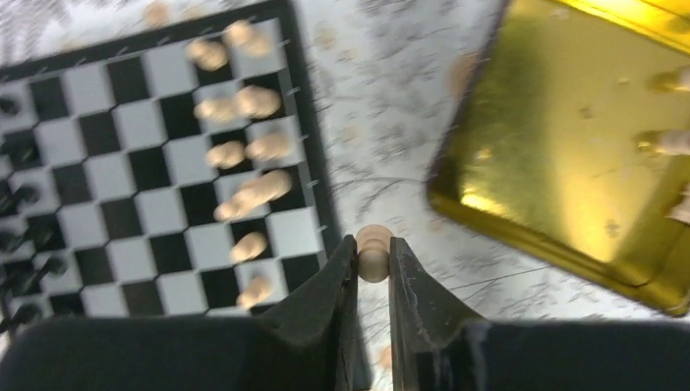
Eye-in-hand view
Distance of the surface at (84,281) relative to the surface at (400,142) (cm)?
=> 26.2
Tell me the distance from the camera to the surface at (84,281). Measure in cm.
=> 33.9
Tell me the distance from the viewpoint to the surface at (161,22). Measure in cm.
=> 31.6
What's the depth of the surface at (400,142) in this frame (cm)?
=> 29.6
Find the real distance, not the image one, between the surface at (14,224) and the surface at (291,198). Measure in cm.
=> 22.0
